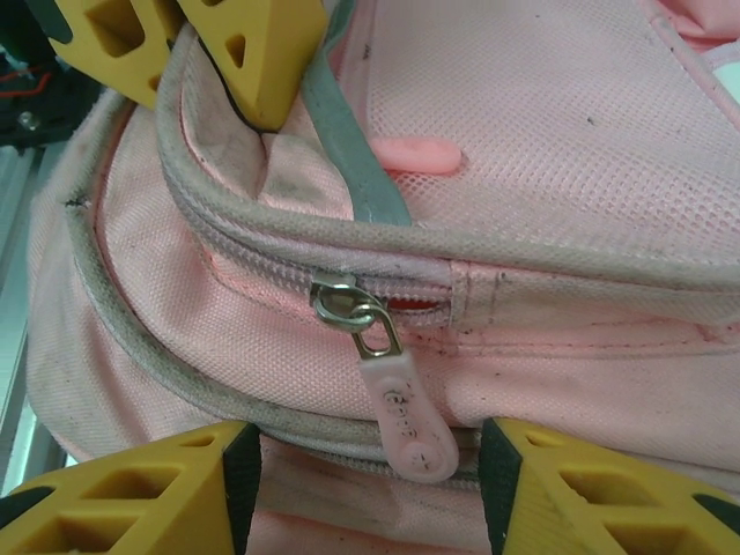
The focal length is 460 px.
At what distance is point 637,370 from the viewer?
0.284ft

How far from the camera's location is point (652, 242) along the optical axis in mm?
76

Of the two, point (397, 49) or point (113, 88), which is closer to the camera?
point (113, 88)

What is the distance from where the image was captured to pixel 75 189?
0.101 m

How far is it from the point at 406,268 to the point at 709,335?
0.200 ft

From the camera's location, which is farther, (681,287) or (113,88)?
(113,88)

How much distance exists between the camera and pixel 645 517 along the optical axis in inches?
2.27

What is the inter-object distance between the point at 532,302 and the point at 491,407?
0.080 feet

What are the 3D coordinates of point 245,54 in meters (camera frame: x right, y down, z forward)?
(-0.025, -0.045, 0.093)

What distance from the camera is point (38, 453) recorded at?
0.662ft

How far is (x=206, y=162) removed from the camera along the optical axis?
78mm

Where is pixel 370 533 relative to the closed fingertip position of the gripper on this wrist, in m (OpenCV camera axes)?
(0.000, 0.026, 0.011)

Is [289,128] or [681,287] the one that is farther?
[289,128]

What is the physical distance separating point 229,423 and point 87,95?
1.072 feet

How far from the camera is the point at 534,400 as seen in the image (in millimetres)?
86

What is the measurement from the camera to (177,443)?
0.257 ft

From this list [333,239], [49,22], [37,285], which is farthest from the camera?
[37,285]

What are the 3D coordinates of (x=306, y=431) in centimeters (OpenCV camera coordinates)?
(-1.2, 3.1, 8.8)

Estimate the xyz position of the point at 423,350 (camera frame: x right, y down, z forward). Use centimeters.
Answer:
(1.1, 1.4, 8.6)

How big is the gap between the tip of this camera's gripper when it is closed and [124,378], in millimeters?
57

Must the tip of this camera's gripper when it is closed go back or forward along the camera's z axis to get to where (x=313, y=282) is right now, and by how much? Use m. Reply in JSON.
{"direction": "back", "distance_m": 0.022}

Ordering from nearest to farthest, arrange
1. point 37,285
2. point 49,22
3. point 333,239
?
point 333,239 < point 49,22 < point 37,285

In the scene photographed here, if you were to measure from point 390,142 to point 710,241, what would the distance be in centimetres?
6.1

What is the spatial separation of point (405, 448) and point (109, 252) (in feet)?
0.238

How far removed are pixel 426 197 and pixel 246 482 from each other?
0.065 metres

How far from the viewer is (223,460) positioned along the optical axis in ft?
0.245

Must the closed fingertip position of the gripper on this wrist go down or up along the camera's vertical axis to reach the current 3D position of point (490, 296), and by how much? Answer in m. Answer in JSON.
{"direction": "up", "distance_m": 0.030}
